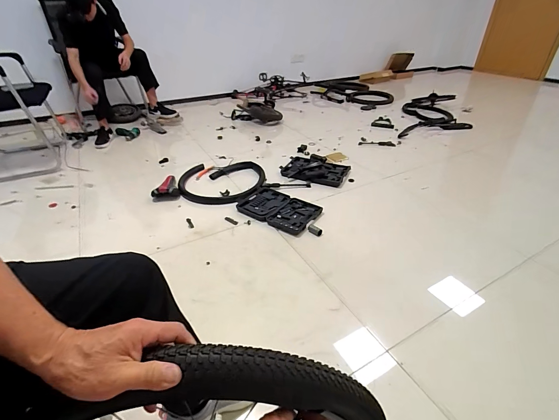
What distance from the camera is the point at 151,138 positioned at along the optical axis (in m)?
2.319

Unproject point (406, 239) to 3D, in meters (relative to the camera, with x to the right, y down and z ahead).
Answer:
(0.565, 0.129, 1.321)

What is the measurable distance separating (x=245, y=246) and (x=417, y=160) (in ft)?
4.217

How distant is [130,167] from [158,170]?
0.586ft

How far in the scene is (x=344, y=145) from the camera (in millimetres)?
2119

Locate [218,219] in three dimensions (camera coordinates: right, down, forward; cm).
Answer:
(-29.1, 4.5, 141.7)

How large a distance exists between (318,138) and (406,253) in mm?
1229

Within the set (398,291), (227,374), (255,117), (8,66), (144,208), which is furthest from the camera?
(255,117)

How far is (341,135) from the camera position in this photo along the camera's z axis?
223.9 cm

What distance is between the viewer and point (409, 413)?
739mm

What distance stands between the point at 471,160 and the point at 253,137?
4.842ft

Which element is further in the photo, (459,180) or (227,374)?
(459,180)

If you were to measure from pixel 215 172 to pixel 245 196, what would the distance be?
0.331 meters

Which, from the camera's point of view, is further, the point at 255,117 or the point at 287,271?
the point at 255,117

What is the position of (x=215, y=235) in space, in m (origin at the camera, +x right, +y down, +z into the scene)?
(-0.282, 0.114, 1.313)

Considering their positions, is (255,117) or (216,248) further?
(255,117)

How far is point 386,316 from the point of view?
0.970 m

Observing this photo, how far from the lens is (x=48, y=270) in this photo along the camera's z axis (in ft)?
1.361

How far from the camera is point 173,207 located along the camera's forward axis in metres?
1.525

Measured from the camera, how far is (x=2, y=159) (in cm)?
201.4

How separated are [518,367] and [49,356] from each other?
107.1 centimetres

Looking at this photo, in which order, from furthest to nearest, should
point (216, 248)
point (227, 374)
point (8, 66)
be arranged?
point (8, 66) > point (216, 248) > point (227, 374)

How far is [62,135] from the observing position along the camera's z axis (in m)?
2.226
